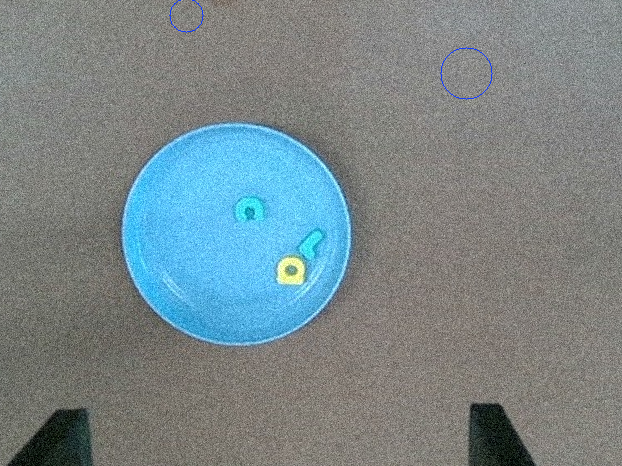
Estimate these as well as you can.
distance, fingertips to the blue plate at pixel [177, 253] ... 16.8 inches.
